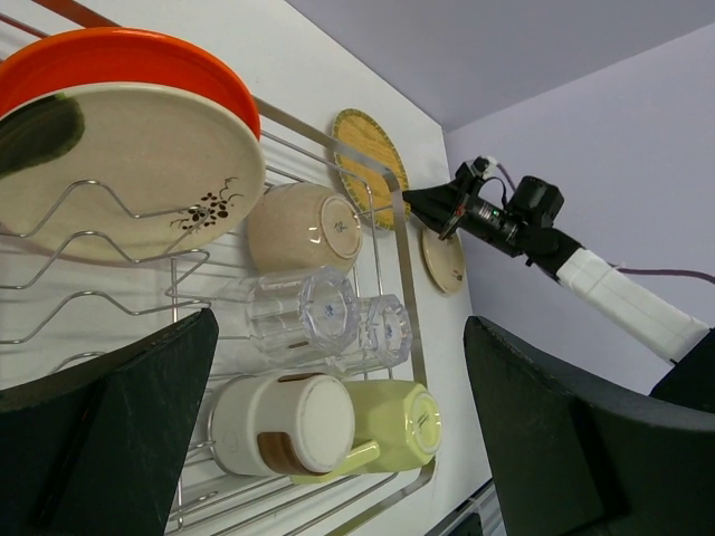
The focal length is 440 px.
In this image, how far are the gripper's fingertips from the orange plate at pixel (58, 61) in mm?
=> 182 mm
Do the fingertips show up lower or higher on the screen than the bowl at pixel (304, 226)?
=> Lower
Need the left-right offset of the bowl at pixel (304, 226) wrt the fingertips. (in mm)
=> Left: 41 mm
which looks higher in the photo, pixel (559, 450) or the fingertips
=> The fingertips
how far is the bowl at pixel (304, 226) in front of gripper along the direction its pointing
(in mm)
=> 186 mm
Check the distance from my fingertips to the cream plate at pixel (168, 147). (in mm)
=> 168 mm
